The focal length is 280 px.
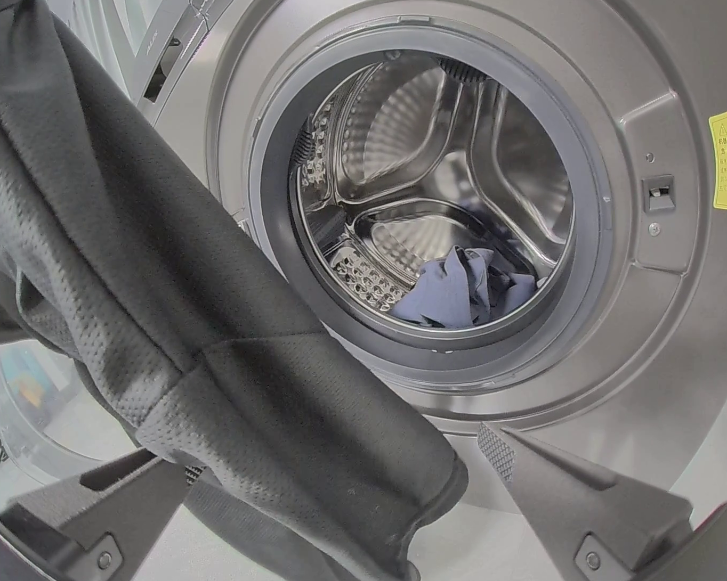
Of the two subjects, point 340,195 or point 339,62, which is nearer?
point 339,62

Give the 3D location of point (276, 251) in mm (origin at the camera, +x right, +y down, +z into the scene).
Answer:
(-100, -46, 308)

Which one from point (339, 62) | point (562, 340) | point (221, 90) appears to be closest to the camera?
point (339, 62)

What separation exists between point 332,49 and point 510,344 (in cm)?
28.5

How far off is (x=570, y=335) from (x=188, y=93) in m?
0.44

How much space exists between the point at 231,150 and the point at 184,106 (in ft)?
0.30

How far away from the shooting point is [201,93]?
0.23 meters

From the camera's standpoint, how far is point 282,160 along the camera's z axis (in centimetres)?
26.4

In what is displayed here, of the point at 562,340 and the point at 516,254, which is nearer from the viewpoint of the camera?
the point at 562,340

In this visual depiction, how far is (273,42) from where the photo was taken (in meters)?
0.17

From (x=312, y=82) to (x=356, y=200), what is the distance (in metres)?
0.39

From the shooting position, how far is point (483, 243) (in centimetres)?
47.7

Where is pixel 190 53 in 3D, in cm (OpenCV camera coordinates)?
(-18.0, -25.3, 20.0)

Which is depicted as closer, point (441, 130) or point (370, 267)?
point (441, 130)

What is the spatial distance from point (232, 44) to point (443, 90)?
13.03 inches

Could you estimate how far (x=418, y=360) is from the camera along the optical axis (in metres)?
0.31

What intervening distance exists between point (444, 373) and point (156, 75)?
19.27 inches

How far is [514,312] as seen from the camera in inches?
10.97

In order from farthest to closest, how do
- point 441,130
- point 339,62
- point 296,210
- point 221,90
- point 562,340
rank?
point 441,130, point 296,210, point 221,90, point 562,340, point 339,62

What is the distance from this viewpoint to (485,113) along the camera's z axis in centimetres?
35.9

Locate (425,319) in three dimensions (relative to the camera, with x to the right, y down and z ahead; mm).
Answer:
(89, 41, 391)

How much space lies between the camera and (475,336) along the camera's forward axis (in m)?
0.30

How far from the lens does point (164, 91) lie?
0.808 feet
